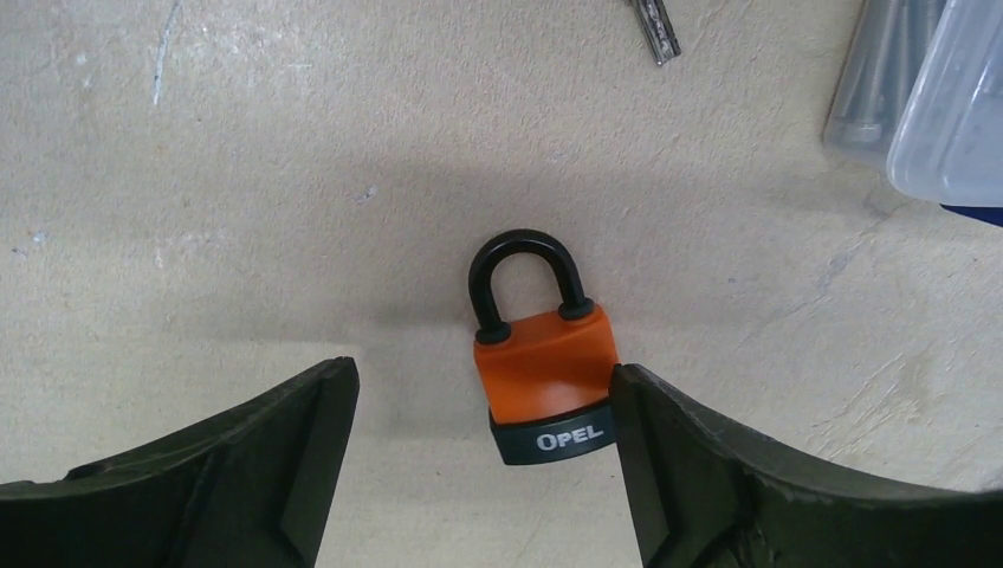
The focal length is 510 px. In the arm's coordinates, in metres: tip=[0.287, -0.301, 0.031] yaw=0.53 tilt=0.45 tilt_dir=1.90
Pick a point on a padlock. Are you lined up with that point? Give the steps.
Padlock: pixel (544, 355)
Going straight down, the gripper lands at: (480, 359)
Gap right in the picture ≈ 0.019 m
Gap up in the picture ≈ 0.001 m
Picture right, in the arm's axes = (cos(yaw), sin(yaw)) = (cos(0.53), sin(0.53)) = (0.863, 0.506)
Picture up, in the arm's axes = (-sin(yaw), cos(yaw)) = (-0.506, 0.863)
Move = gap right * picture right + gap up * picture up = 0.019 * (0.863, 0.506) + 0.001 * (-0.506, 0.863) = (0.016, 0.010) m
Target = tip + move = (0.287, -0.301) + (0.016, 0.010) = (0.303, -0.291) m
Length of the move = sqrt(0.016^2 + 0.010^2) = 0.019 m
Lined up (within 0.02 m)? 0.019 < 0.02, so yes
